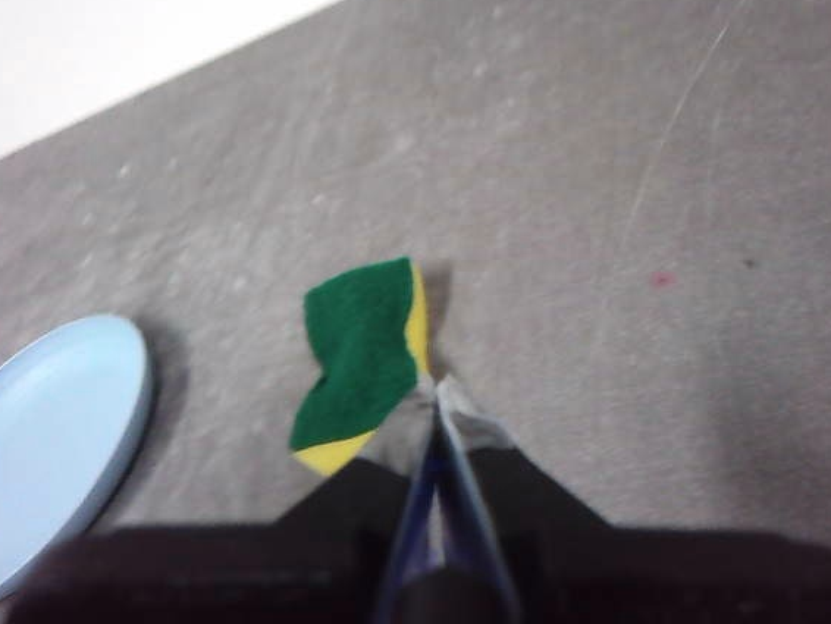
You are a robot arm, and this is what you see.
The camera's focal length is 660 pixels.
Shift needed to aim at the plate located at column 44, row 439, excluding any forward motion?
left: 10 inches, then down: 7 inches

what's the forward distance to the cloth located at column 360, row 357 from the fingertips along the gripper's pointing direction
6 inches

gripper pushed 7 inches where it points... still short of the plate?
yes

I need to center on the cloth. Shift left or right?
left

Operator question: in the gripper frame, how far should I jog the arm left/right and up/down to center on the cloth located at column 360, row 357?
left: 1 inch, then down: 3 inches

